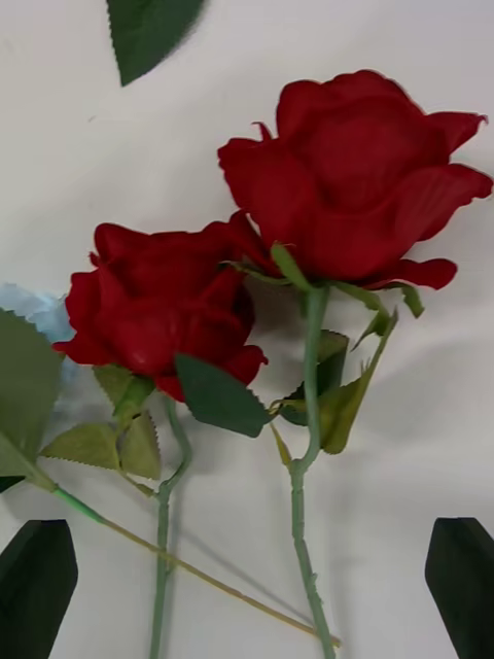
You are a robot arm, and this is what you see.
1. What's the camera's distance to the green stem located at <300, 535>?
19.7cm
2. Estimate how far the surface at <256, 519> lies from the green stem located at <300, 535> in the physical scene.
2.9cm
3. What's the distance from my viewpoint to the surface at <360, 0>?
16.0cm
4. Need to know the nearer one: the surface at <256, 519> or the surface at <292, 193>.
the surface at <292, 193>
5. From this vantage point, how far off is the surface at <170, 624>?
25.3cm
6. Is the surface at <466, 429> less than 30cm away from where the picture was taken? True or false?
true
